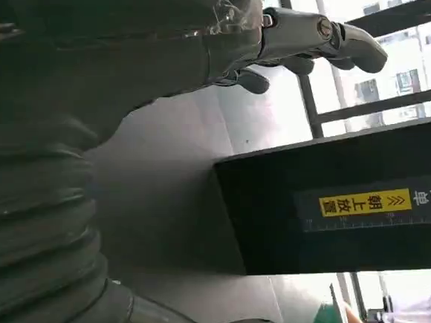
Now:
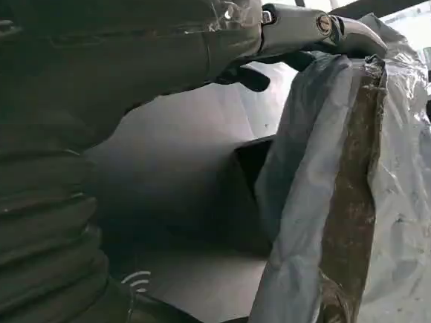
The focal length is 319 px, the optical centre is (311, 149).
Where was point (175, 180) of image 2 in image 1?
[152, 193]
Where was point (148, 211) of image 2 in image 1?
[124, 221]
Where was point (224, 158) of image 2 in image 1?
[203, 172]
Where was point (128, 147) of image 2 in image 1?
[109, 160]
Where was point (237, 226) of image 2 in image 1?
[212, 239]
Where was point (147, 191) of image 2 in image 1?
[125, 203]
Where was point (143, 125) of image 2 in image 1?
[125, 139]
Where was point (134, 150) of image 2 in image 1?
[114, 163]
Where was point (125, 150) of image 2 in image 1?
[106, 162]
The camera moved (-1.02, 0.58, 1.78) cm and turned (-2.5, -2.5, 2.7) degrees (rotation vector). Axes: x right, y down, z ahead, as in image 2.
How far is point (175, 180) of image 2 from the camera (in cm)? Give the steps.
In image 1: (152, 193)
Lens distortion: small
Without the rotation = (152, 193) rotated by (2.5, 2.5, -2.7) degrees = (172, 185)
Shift in y = 185 − 180 = 5 px, too small to triangulate
Estimated depth ≈ 26.1 cm
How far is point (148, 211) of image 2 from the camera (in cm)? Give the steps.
In image 1: (124, 221)
Lens distortion: small
Without the rotation = (124, 221) rotated by (2.5, 2.5, -2.7) degrees = (147, 213)
Shift in y = 213 − 211 = 2 px, too small to triangulate
Estimated depth ≈ 23.0 cm
